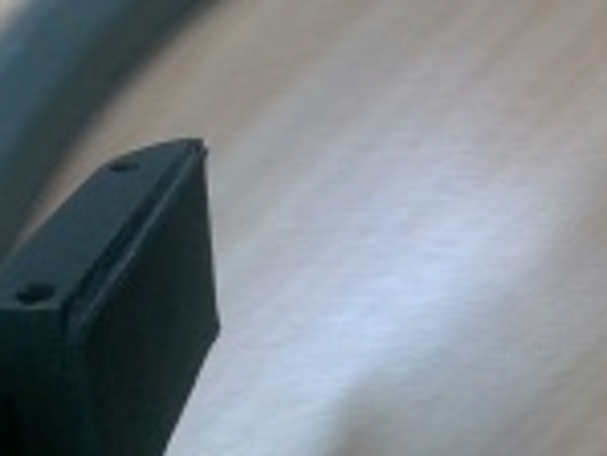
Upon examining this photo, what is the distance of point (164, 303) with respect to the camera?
0.09 metres

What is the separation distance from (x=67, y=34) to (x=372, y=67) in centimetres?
5.7

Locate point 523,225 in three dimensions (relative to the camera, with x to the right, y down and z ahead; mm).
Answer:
(39, 0, 153)

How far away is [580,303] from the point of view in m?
0.15

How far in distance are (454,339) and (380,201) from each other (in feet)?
0.09

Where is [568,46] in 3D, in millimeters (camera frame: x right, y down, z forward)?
(51, -35, 163)

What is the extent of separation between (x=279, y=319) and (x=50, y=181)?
5.2 cm

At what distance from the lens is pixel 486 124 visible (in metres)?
0.16

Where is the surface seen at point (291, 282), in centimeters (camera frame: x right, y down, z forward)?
(-0.2, 0.9, 15.8)

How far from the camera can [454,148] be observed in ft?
0.53

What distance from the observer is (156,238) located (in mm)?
88

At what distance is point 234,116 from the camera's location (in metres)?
0.17

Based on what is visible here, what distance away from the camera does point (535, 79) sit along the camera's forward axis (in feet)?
0.53

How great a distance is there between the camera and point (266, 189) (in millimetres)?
165

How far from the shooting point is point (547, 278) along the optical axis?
0.15 m

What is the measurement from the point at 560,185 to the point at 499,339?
0.100 ft

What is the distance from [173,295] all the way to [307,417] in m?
0.06

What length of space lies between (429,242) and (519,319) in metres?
0.02
